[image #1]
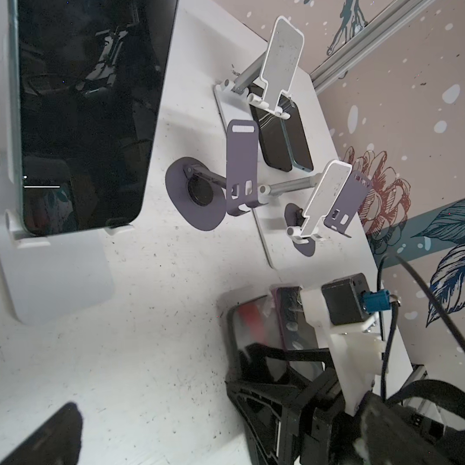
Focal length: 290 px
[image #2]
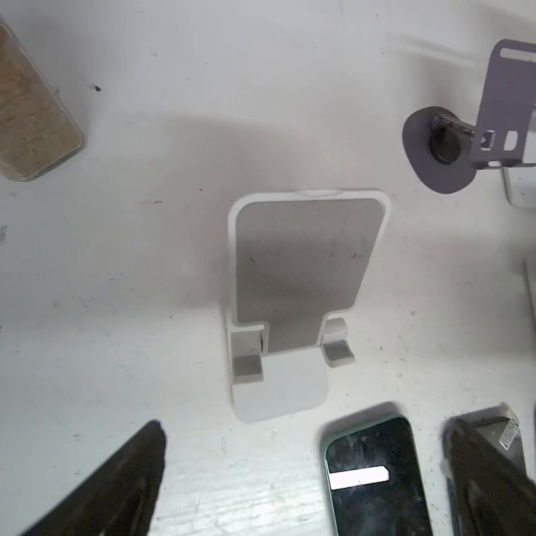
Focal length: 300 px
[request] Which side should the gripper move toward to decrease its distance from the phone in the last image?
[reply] right
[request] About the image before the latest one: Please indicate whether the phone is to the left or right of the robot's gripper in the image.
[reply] left
